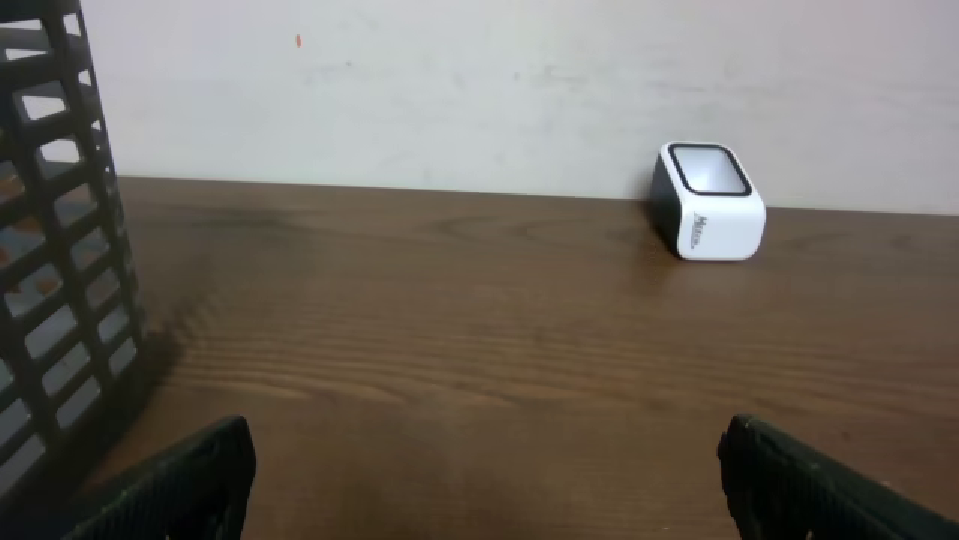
> Sideways adjustment for the tall grey slatted basket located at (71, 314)?
a) right: 21.8 cm
b) left: 21.8 cm
b
> In the approach direction, what's the distance between the fingertips and the tall grey slatted basket?
a) 27.2 cm
b) 14.8 cm
c) 50.1 cm
b
